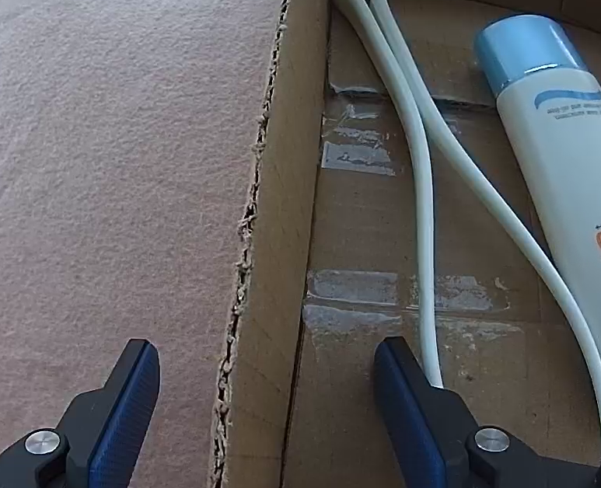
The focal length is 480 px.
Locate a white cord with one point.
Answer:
(424,176)

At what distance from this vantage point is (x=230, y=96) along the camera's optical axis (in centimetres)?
17.7

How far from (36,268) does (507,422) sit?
0.156 m

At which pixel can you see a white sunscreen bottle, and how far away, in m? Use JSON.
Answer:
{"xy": [585, 207], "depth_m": 0.127}

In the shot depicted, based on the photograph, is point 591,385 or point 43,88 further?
point 43,88

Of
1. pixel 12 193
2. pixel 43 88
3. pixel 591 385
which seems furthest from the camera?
pixel 43 88

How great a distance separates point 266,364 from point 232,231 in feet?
0.219

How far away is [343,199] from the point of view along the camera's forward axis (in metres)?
0.154

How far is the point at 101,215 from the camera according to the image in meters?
0.153

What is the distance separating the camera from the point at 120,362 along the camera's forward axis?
10.4cm

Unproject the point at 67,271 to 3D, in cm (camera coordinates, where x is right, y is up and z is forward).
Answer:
(-7.6, -1.0, 14.4)

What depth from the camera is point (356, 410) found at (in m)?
0.125

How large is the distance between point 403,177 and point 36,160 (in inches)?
5.37

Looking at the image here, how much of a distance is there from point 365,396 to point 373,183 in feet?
0.228

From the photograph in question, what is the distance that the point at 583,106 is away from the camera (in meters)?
0.136

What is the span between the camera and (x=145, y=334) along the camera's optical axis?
13.7 centimetres

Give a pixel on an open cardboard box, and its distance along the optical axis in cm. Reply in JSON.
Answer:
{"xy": [267, 190], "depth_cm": 9.1}

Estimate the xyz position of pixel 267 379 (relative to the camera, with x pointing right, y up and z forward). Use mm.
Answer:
(-7, -27, 94)

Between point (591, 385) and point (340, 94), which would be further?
point (340, 94)

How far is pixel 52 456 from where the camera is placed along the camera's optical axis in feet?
0.228
